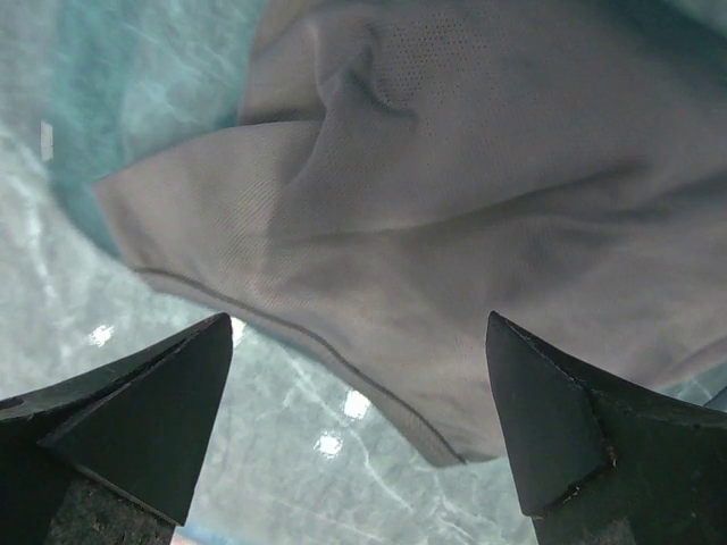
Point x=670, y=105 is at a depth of 14.2 centimeters.
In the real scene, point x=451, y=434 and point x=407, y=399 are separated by 2.7 centimeters, point to point.
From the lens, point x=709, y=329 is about 17.0 centimeters away.
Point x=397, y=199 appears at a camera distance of 14.9 centimeters.
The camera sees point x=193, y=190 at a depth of 16.0 centimeters.
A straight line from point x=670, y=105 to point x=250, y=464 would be 26.4 centimeters long.
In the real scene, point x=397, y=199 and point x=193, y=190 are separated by 7.4 centimeters, point to point.
